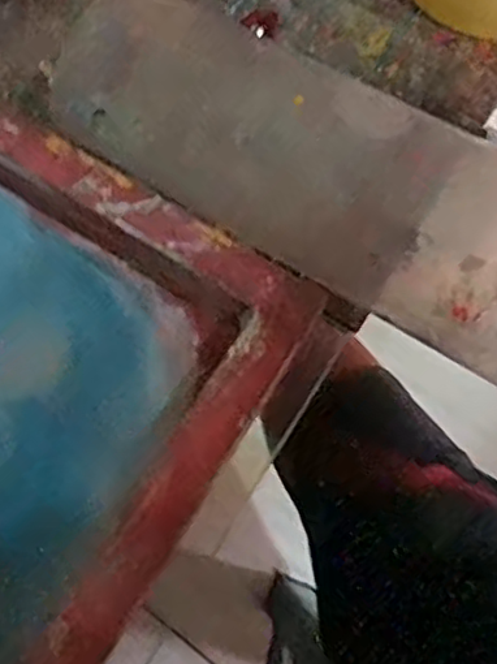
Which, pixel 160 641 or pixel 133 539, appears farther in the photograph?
pixel 160 641

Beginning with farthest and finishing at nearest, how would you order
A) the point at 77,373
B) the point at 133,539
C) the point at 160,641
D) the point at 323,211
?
the point at 160,641, the point at 323,211, the point at 77,373, the point at 133,539

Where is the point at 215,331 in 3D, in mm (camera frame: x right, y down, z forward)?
(-20, -1, 450)

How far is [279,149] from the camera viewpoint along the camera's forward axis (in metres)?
0.485

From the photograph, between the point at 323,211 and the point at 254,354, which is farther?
the point at 323,211

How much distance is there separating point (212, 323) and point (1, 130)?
0.575ft

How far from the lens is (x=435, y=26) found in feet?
1.746

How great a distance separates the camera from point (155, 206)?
0.436 m

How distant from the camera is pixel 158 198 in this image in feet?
1.434

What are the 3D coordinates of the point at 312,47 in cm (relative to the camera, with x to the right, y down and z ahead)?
(4.4, -19.9, 52.5)

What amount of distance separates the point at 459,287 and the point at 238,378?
6.15 inches

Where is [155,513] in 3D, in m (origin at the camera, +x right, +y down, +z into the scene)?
(-0.049, 0.093, 0.398)

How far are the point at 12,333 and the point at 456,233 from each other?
0.897ft

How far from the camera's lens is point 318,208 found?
49.0 cm

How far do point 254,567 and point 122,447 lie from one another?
690mm

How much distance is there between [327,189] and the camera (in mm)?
485

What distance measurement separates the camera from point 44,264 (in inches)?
18.21

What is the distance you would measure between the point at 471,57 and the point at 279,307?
0.240 metres

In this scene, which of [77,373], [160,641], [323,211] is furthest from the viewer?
[160,641]

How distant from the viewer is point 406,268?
0.486m

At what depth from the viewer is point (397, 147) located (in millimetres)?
463

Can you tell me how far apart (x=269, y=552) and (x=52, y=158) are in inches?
29.58
